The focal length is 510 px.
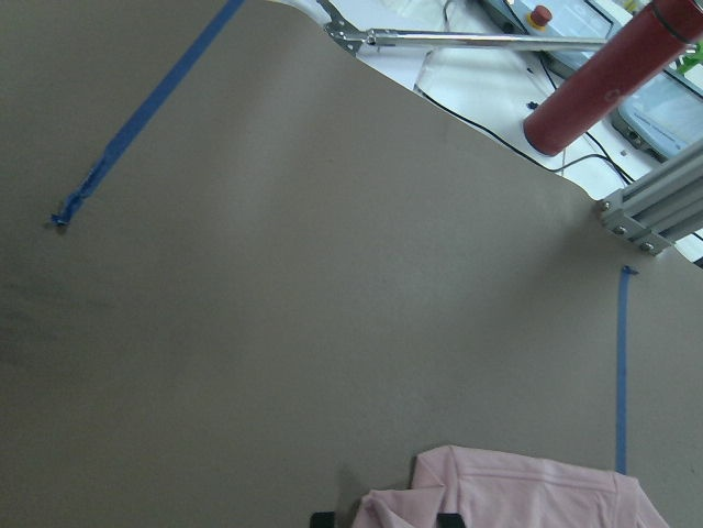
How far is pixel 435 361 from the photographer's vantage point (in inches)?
13.16

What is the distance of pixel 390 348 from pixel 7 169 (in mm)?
241

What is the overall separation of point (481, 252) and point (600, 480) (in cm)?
17.7

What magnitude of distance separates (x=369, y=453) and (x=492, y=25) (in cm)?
66.6

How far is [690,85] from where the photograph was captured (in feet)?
2.83

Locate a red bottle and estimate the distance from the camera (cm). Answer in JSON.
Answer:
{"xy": [604, 77], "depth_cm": 56.2}

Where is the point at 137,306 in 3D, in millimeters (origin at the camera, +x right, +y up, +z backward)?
(-114, -21, -273)

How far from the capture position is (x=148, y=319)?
273mm

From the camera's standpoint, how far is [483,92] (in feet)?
2.17

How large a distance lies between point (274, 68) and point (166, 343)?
227mm

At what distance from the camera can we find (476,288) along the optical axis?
0.38m

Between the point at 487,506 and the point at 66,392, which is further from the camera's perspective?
the point at 487,506

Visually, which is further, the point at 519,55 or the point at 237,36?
the point at 519,55

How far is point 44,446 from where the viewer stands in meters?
0.23

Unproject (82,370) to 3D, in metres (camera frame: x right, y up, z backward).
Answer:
(-0.132, -0.050, -0.250)

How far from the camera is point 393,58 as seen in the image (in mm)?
605

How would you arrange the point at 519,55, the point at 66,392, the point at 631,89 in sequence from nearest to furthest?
the point at 66,392 < the point at 631,89 < the point at 519,55

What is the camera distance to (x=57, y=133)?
0.30m
